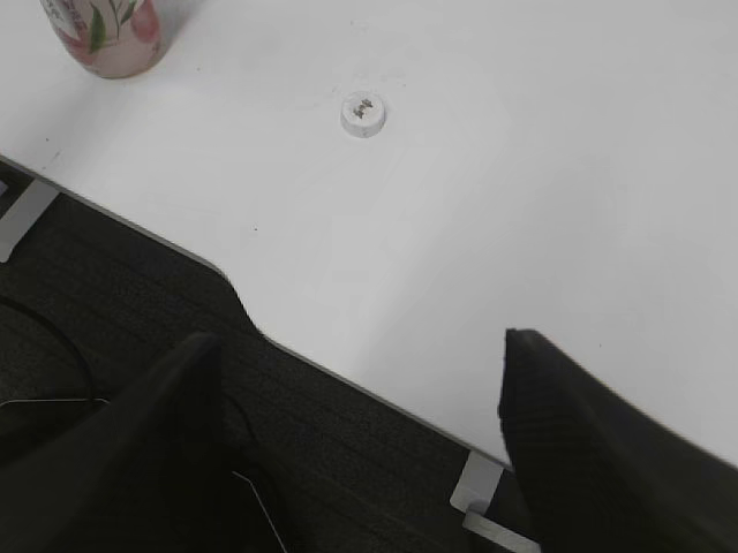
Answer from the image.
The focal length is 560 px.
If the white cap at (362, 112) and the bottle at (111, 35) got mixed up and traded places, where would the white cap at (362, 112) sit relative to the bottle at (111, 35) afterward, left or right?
left
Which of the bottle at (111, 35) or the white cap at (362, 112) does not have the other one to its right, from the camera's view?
the white cap
